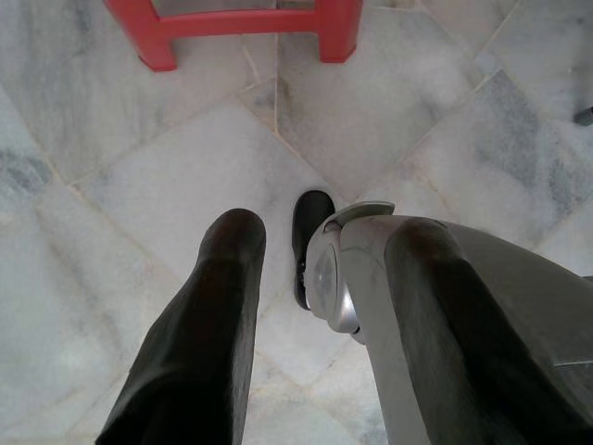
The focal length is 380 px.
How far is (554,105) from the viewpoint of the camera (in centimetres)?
62.2

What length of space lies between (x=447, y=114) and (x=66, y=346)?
29.56 inches

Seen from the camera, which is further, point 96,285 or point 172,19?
point 96,285

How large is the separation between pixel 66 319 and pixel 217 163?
367mm

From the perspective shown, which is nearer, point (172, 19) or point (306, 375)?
point (172, 19)

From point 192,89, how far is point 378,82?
0.992ft

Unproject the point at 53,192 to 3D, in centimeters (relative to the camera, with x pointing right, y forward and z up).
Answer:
(-39.8, 61.0, 5.0)

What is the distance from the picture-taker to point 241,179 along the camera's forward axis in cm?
61.5

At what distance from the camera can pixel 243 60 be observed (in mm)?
599

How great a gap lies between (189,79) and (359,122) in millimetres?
282

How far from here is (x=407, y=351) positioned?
9.0cm

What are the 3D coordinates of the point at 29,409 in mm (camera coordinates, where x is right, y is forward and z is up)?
(-461, 645, -320)

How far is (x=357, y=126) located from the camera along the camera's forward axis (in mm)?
616

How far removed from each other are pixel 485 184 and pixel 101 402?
758 millimetres

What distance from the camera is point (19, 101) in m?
0.597

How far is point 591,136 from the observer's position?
62.8cm

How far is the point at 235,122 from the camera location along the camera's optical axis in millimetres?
607

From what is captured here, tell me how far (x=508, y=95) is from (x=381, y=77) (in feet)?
0.710

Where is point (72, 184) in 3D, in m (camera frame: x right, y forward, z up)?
(-0.366, 0.609, 0.064)

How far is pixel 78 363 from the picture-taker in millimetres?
638
